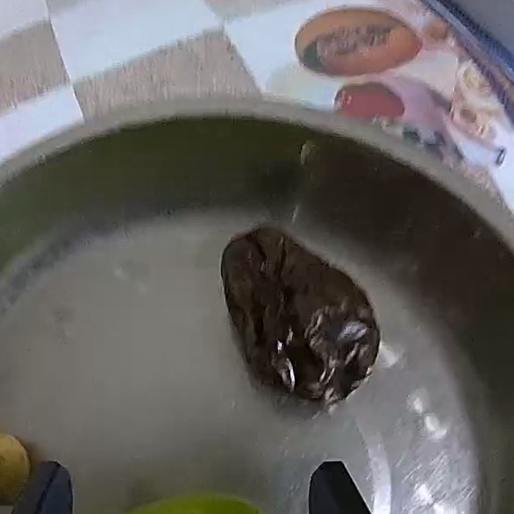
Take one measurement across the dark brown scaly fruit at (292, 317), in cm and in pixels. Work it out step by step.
Physical span ≈ 3.7 cm
Edges: (252, 377), (329, 263)
Span in pixels = √((329 - 252)² + (377 - 263)²) = 138 px
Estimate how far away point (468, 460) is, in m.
0.141
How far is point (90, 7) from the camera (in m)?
0.217
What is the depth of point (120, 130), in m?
0.158
